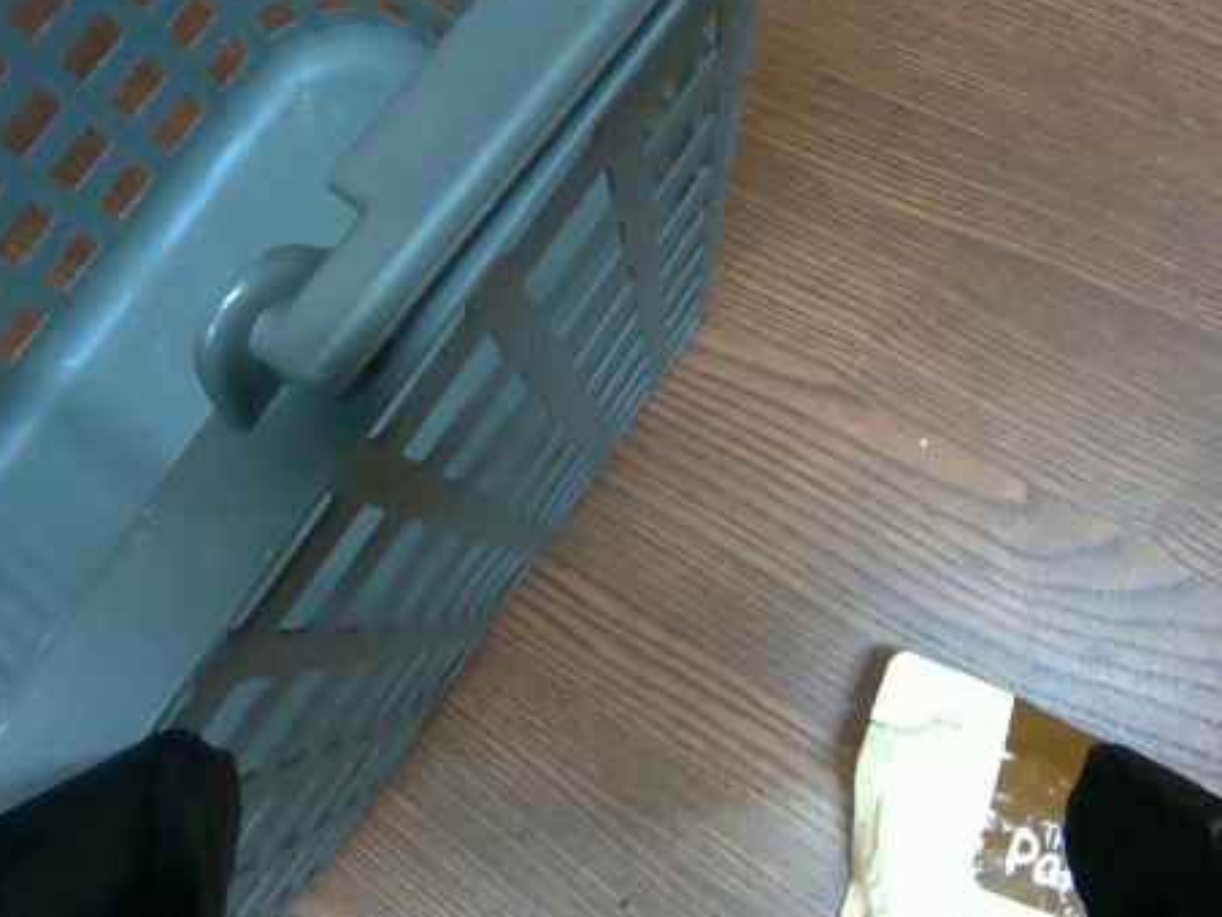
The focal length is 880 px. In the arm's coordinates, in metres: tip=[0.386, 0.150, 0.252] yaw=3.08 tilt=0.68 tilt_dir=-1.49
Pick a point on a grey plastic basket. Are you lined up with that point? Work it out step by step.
Grey plastic basket: at (77, 493)
Going straight down, the gripper lands at: (709, 700)
Offset right in the image ≈ -0.272 m
Offset up in the image ≈ 0.082 m
Image right, in the arm's axes = (cos(yaw), sin(yaw)) = (cos(3.08), sin(3.08)) = (-0.998, 0.062)
Image up, in the arm's axes = (-sin(yaw), cos(yaw)) = (-0.062, -0.998)
Move = offset right · image right + offset up · image up = -0.272 · (-0.998, 0.062) + 0.082 · (-0.062, -0.998) = (0.266, -0.099) m
New position = tip + move = (0.386, 0.150) + (0.266, -0.099) = (0.652, 0.051) m
Length of the move = √(0.266² + (-0.099)²) = 0.284 m
Lined up (within 0.02 m)? 0.284 ≥ 0.02, so no
